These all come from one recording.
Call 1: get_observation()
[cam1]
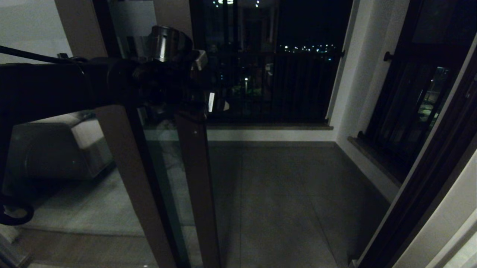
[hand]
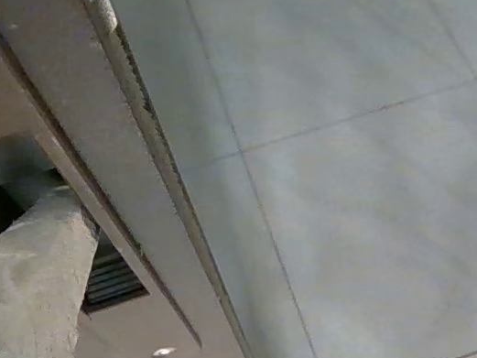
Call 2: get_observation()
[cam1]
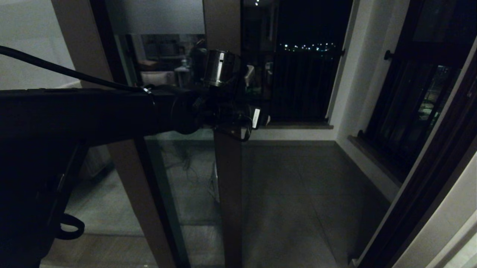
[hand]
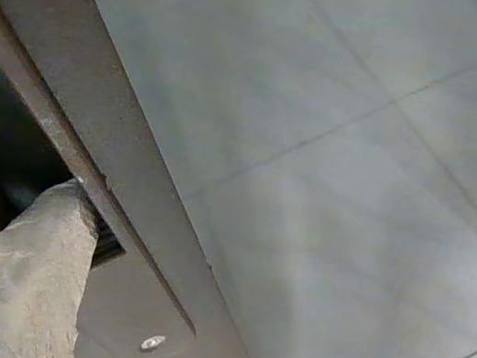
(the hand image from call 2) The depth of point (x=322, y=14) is 1.70 metres.
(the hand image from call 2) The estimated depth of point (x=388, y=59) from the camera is 1.60 metres.
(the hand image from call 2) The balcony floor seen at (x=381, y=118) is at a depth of 1.51 metres.
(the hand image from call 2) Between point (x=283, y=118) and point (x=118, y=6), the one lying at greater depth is point (x=118, y=6).
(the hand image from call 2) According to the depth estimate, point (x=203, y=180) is 1.48 metres from the camera.
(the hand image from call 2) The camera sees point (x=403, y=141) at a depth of 1.47 metres.
